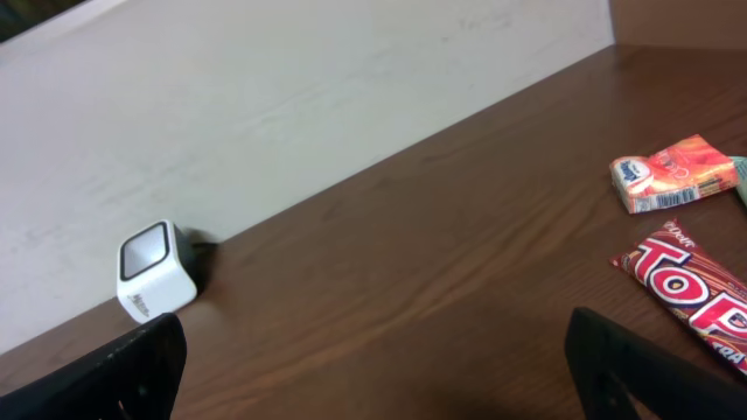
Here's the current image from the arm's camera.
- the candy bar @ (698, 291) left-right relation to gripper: Right
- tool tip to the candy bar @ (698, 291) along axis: 0.116 m
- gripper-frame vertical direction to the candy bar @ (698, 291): Down
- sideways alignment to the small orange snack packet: Right 0.234 m
